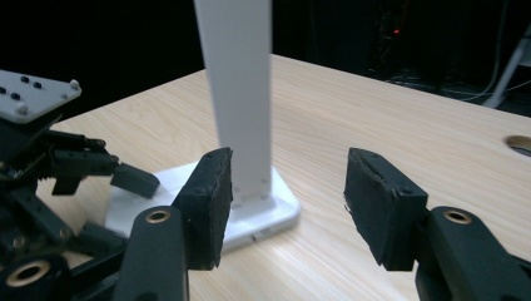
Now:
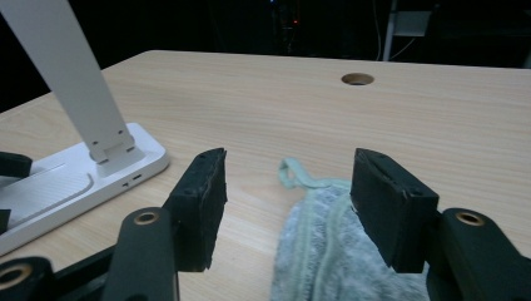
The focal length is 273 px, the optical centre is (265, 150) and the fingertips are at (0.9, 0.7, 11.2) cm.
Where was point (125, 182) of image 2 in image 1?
[252, 233]
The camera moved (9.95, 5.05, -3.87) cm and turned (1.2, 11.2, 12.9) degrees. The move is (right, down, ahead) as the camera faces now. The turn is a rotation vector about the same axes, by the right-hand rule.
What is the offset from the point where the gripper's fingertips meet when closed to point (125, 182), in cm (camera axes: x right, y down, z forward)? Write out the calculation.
Match in image 1: (252, 233)
Lens distortion: small
With the camera's turn undone = (252, 233) rotated by (-1.2, -11.2, -12.9) degrees = (218, 248)
Disparity in x = 218 − 125 = 93 px
Pixels from centre = 218 − 265 = -47 px
Depth = (focal length × move right − pixels from centre × move ahead) ÷ disparity = (273 × 9.95 − (-47) × (-3.87)) ÷ 93 = (2716.35 − 181.89) ÷ 93 = 2534.46 ÷ 93 = 27.3 cm
Right of the camera = (x − centre x) × depth ÷ focal length = (125 − 265) × 27.3 ÷ 273 = -14.0 cm
Down from the camera = (y − centre y) × depth ÷ focal length = (182 − 150) × 27.3 ÷ 273 = 3.2 cm
Offset = (right, down, depth) − fingertips = (-14.0, 3.2, 27.3) − (0.9, 0.7, 11.2) = (-14.9, 2.5, 16.1) cm
Is that point where the fingertips would close? no
